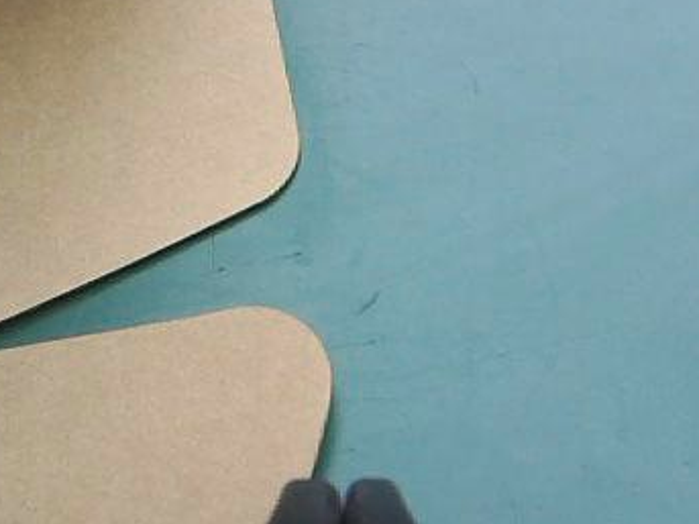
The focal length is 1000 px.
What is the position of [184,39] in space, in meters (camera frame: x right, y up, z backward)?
(-0.047, 0.063, -0.287)

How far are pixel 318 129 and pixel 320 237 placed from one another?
0.109ft

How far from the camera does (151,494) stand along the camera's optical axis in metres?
0.225

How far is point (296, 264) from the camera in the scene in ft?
0.836

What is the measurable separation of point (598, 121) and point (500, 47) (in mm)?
35

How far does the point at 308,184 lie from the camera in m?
0.265

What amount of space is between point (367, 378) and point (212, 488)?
0.045 metres

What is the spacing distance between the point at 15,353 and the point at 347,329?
81mm

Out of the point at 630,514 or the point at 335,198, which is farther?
the point at 335,198

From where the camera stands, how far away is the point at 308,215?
0.857 feet

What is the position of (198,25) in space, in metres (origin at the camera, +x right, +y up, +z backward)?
(-0.043, 0.068, -0.289)

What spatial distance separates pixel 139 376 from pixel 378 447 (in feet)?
0.195

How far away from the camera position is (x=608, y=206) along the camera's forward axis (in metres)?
0.260

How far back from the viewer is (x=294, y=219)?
0.261m

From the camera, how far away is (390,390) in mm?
239

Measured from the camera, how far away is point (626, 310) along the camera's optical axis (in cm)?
24.6

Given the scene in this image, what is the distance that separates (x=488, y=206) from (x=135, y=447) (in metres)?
0.107

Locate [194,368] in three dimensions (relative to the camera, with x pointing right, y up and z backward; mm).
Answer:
(-37, -25, -240)

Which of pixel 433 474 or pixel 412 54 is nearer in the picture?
pixel 433 474

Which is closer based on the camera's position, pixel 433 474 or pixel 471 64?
pixel 433 474

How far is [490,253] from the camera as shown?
0.255 m
